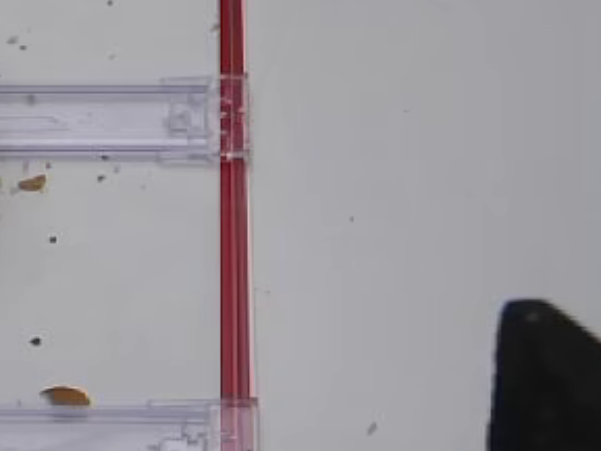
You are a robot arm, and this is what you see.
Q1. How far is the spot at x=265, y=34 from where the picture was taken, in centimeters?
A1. I'd say 43 centimeters.

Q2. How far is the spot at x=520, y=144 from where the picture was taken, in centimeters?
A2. I'd say 41 centimeters.

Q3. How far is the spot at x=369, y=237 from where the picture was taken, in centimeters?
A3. I'd say 39 centimeters.

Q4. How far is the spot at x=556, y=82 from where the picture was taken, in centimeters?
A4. I'd say 43 centimeters.

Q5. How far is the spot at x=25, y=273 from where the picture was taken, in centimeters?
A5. I'd say 37 centimeters.

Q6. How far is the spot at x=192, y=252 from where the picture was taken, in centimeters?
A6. I'd say 38 centimeters.

